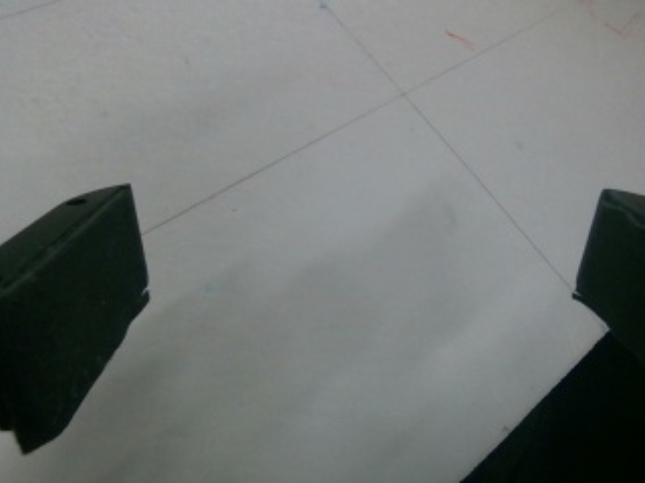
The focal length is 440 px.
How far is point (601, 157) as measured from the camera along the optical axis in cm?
16.9

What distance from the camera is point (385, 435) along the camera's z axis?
4.59 inches

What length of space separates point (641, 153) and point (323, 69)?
0.13m

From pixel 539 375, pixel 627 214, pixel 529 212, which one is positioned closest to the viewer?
pixel 627 214

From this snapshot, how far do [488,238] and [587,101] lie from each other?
0.283 feet

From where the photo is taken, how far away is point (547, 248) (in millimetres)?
149

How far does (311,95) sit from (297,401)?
0.10m

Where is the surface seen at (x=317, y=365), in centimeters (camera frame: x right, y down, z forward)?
(-0.1, 3.4, 12.1)

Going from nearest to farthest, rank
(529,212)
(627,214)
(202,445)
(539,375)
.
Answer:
(627,214), (202,445), (539,375), (529,212)

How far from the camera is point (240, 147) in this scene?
0.470 feet

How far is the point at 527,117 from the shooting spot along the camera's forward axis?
0.17 meters

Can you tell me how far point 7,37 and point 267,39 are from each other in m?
0.09

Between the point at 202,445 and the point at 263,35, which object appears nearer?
the point at 202,445

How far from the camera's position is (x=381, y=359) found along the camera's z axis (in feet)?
0.41

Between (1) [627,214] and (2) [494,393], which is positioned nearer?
(1) [627,214]

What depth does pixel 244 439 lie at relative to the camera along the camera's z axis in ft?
0.36

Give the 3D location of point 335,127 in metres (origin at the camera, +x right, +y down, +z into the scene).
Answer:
(0.005, -0.040, 0.152)

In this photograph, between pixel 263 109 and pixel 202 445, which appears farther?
pixel 263 109

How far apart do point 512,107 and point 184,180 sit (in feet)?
0.42

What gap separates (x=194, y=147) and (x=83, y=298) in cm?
8.2

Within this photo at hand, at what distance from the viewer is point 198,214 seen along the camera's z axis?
0.13 m

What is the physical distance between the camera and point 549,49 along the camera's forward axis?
0.612 ft

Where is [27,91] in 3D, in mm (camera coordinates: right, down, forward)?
(-92, -47, 138)
